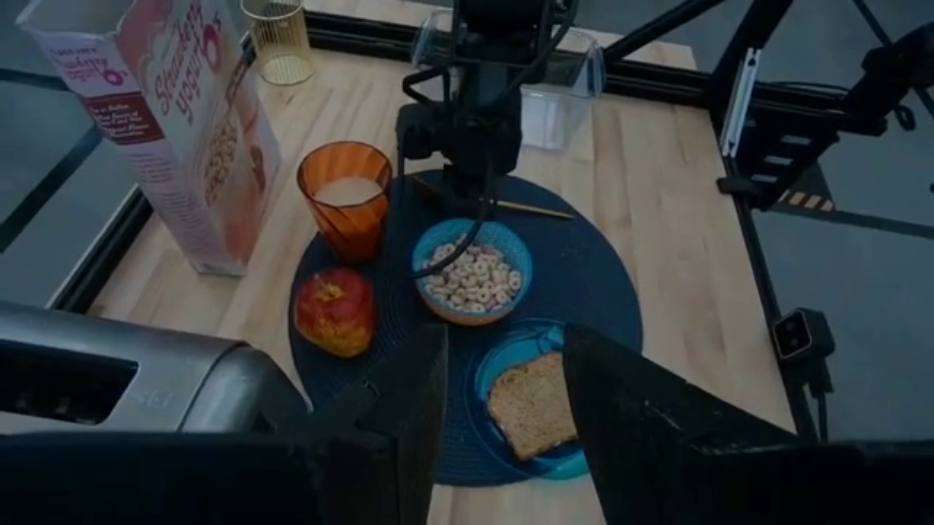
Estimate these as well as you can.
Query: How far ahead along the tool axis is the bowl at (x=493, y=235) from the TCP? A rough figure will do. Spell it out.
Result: sixteen inches
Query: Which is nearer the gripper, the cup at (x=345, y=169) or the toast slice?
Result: the toast slice
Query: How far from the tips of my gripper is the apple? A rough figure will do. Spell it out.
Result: thirteen inches
